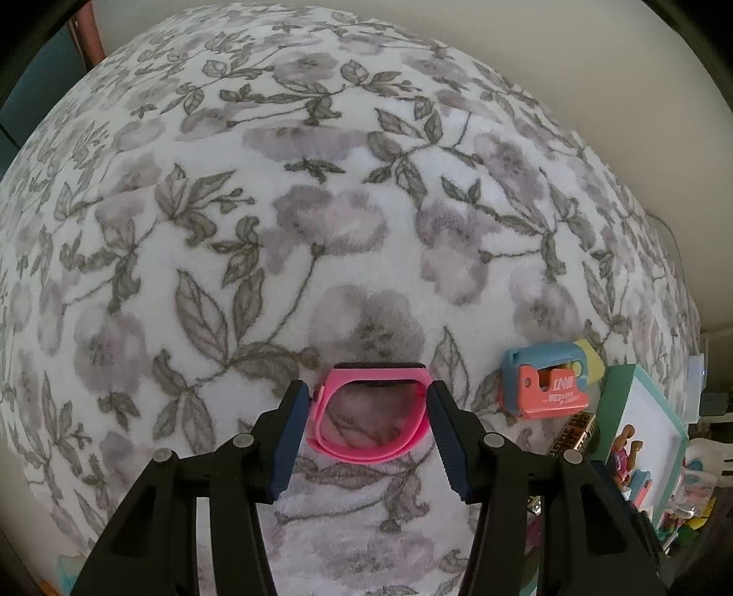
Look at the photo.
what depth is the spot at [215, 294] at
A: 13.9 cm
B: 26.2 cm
A
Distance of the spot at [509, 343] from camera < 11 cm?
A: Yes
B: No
B
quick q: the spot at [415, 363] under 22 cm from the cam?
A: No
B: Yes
B
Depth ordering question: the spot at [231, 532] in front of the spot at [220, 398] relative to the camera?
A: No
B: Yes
B
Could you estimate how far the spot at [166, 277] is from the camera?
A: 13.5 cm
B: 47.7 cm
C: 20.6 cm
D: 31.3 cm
A
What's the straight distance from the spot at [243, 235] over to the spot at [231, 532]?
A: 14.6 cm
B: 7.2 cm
A
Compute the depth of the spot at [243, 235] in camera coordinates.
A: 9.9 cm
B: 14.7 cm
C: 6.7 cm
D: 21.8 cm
B
